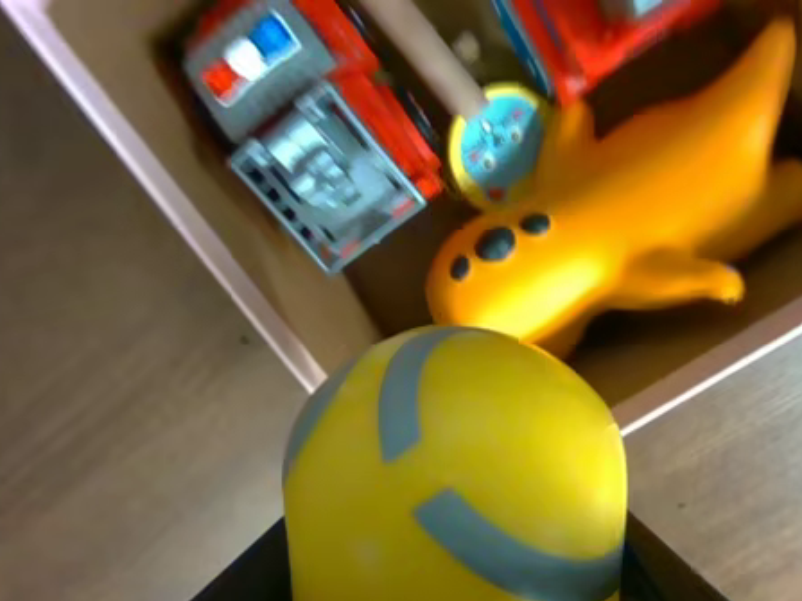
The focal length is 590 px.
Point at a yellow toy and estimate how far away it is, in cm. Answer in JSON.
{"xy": [454, 476], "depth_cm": 7.2}
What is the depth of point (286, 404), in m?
0.282
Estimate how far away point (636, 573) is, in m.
0.070
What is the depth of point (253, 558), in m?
0.072
